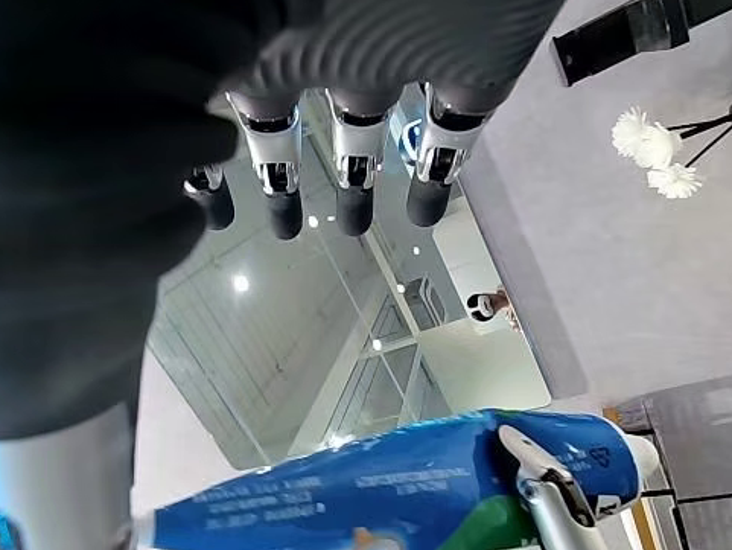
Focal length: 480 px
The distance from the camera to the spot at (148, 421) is 86.3 centimeters.
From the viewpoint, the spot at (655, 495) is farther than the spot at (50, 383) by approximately 53.3 centimeters.
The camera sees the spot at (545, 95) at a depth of 56.0 centimeters.
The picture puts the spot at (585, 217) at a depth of 59.0 centimeters.
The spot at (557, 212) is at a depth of 59.6 centimeters.
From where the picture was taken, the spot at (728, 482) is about 65.0 centimeters away.
